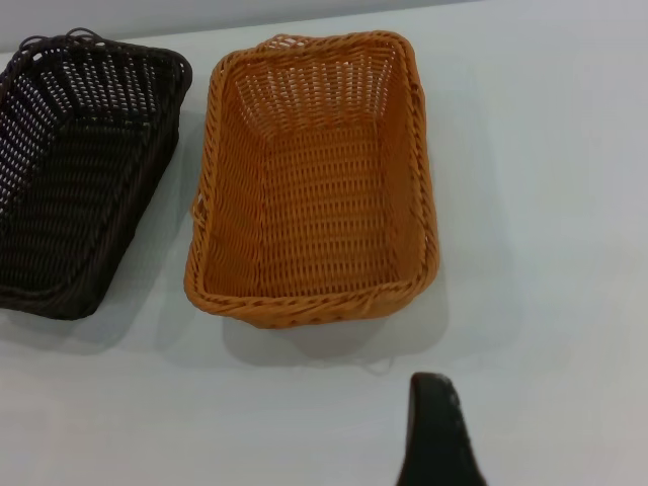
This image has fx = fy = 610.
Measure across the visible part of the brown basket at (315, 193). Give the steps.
True size: about 19.0 cm
Edge pixels: (198, 184), (430, 176)
Size in the image = sqrt((430 - 198)^2 + (184 - 176)^2) = 232 px
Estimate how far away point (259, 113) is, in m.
0.620
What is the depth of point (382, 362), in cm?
49.8
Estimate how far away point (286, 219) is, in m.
0.577
